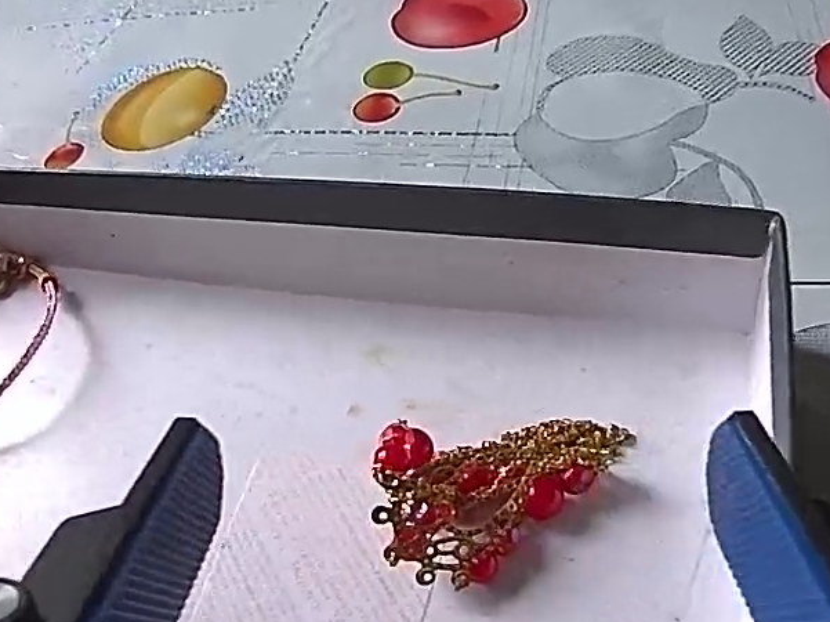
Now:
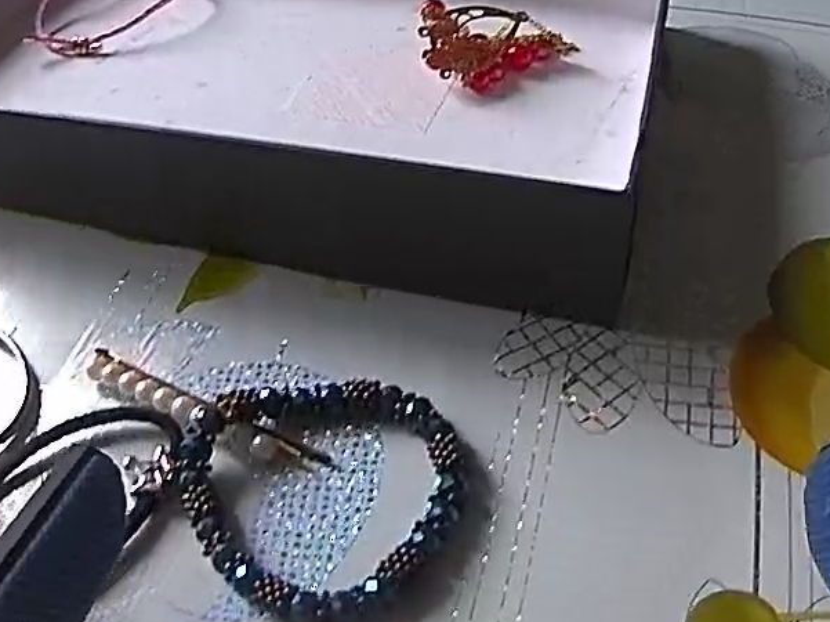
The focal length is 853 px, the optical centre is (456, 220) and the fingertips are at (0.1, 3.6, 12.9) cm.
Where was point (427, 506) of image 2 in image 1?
out of view
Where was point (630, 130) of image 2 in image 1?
out of view
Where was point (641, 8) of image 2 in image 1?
[725, 326]
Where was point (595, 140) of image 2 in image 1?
out of view
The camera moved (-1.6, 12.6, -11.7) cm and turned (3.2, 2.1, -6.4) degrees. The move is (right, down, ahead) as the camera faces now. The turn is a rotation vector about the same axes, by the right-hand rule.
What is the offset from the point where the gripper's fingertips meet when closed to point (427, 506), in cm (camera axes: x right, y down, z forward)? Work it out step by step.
Same point in image 1: out of view, so can't triangulate
Depth ≈ 16.8 cm
Right of the camera ≈ -0.6 cm
Down from the camera ≈ 5.9 cm
Offset = (right, down, depth) - fingertips = (-0.6, 5.9, 16.8) - (0.1, 3.6, 12.9) = (-0.7, 2.3, 3.9) cm
If I closed now, would that point be between the fingertips? no
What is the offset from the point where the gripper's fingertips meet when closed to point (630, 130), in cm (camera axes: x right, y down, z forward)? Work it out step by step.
Same point in image 1: out of view, so can't triangulate
Depth ≈ 26.4 cm
Right of the camera = (x - centre x) * depth / focal length = (630 - 456) * 26.4 / 853 = 5.4 cm
Down from the camera = (y - centre y) * depth / focal length = (130 - 220) * 26.4 / 853 = -2.8 cm
Offset = (right, down, depth) - fingertips = (5.4, -2.8, 26.4) - (0.1, 3.6, 12.9) = (5.3, -6.4, 13.5) cm
If I closed now, would that point be between the fingertips? no
